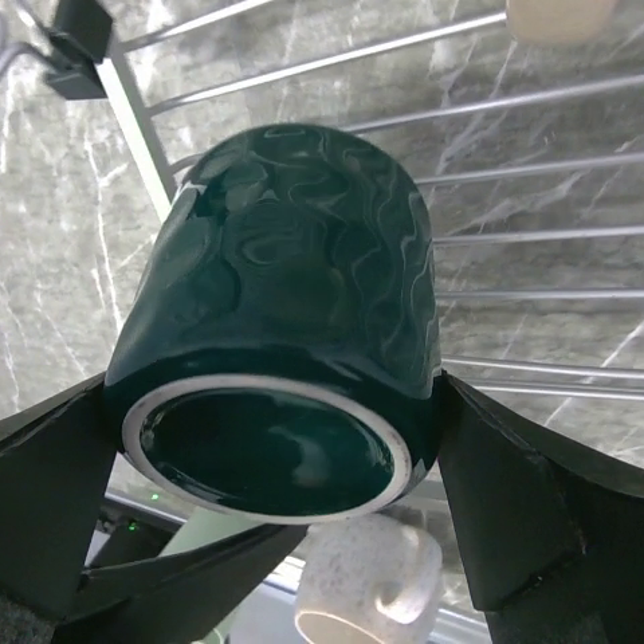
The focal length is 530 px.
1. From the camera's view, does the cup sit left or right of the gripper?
Right
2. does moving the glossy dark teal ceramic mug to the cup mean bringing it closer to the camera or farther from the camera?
Farther
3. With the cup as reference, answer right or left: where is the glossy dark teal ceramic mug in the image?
Left
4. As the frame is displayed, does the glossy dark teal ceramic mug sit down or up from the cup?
Up
